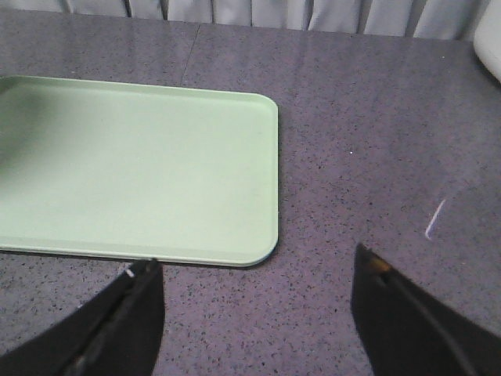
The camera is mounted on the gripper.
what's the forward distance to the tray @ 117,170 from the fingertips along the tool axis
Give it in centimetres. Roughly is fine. About 29 centimetres along the axis.
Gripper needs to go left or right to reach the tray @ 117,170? I'd say left.
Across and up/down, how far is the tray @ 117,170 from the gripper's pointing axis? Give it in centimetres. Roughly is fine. It's 14 centimetres left and 6 centimetres down in the gripper's frame.
